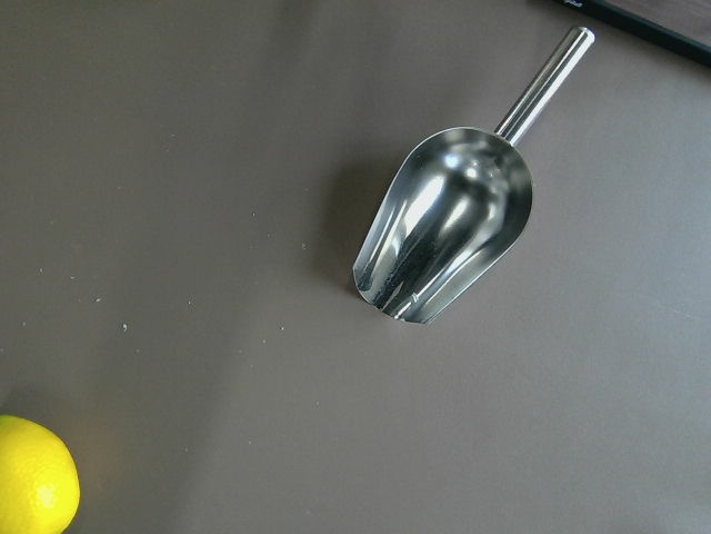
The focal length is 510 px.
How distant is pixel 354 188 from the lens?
1.271 feet

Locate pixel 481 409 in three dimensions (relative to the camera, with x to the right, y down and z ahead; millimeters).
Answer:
(95, 110, 391)

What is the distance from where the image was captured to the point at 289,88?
1.264 ft

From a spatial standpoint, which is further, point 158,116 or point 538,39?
point 538,39

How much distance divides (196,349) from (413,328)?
0.161m

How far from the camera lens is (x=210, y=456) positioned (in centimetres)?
37.4

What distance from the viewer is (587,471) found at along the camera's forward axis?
0.397m

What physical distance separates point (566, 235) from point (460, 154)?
11.2 cm

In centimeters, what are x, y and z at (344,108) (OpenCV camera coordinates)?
(-0.9, -11.8, 38.8)

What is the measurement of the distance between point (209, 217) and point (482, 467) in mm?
278

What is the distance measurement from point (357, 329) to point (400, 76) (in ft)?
0.642

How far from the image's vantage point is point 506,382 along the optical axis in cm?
39.3

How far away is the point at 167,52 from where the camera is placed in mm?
379

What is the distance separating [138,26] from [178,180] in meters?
0.118

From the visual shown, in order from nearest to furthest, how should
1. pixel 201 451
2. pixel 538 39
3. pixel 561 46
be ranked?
pixel 561 46
pixel 201 451
pixel 538 39

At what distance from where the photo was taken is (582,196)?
15.81 inches

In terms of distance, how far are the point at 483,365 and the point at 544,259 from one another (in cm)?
9.4

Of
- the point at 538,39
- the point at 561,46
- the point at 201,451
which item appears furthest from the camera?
the point at 538,39

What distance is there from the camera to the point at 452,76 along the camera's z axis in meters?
0.396

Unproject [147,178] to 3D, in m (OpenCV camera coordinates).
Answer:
(-0.153, -0.063, 0.375)

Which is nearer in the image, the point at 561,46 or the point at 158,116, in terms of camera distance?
the point at 561,46

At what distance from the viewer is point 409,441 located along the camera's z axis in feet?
1.266
